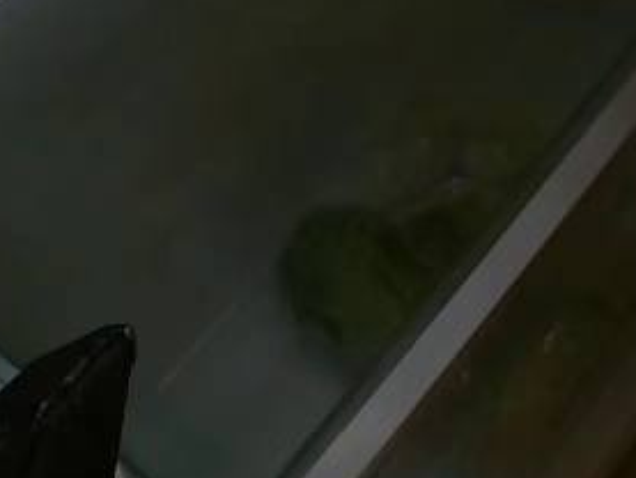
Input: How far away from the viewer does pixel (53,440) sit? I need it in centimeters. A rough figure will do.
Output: roughly 8 cm
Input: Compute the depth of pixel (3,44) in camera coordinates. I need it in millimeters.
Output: roughly 446 mm
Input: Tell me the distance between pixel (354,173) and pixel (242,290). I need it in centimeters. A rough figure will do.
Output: roughly 8 cm
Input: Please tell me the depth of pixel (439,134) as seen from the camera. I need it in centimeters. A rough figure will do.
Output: roughly 47 cm
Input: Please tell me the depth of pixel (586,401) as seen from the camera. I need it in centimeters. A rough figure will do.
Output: roughly 48 cm
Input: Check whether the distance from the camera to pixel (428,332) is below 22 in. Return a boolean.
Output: true
